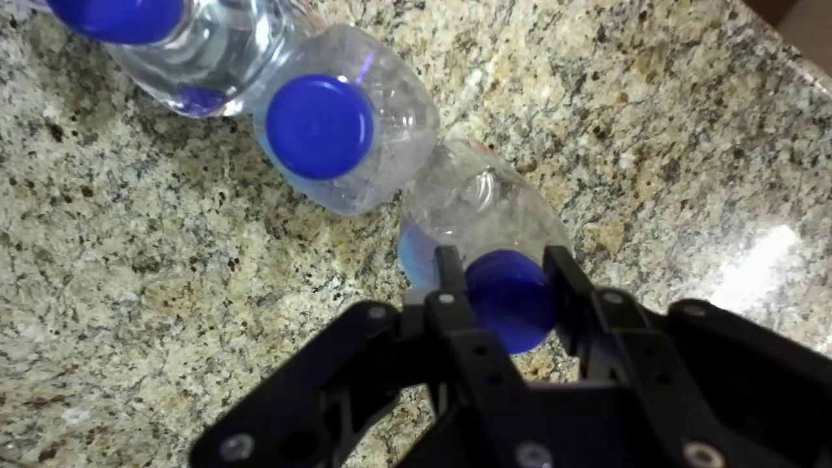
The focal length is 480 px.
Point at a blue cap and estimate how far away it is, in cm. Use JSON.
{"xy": [319, 117], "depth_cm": 13.3}
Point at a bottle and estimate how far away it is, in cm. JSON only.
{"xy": [345, 114], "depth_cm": 13.3}
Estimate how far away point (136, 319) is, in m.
0.345
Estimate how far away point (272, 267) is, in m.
0.334
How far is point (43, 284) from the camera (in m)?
0.339
